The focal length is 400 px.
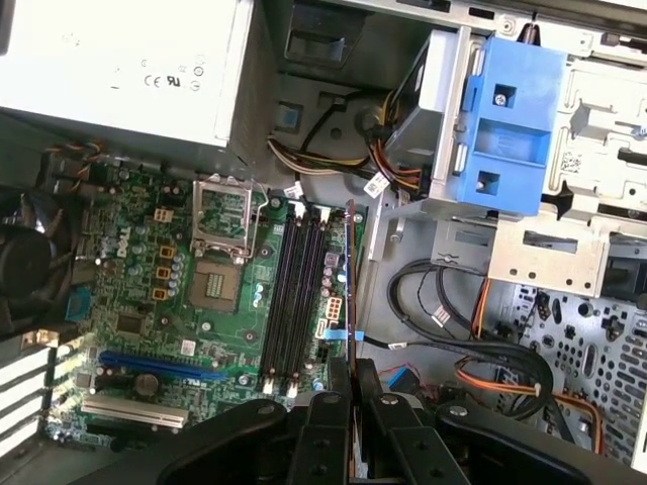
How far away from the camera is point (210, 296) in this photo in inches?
13.56

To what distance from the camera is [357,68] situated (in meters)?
0.299

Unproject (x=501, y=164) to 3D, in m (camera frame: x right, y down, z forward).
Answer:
(0.087, -0.041, 0.194)

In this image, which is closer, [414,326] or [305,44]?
[305,44]

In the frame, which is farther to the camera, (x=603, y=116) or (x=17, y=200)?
(x=17, y=200)

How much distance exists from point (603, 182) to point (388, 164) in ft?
0.502

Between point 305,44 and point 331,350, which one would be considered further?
point 331,350

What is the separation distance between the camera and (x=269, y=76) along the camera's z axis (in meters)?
0.284

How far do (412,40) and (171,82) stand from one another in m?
0.133

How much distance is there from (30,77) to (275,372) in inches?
10.35

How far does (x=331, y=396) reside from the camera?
0.120m

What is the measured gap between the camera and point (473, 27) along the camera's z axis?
7.69 inches

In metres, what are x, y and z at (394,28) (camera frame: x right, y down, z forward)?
(0.038, -0.118, 0.213)

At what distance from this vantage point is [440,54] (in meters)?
0.202

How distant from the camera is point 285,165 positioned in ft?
1.155

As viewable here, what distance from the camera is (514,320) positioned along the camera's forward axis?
35.9 centimetres

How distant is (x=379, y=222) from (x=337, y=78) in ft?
0.422

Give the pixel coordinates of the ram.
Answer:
(351, 284)
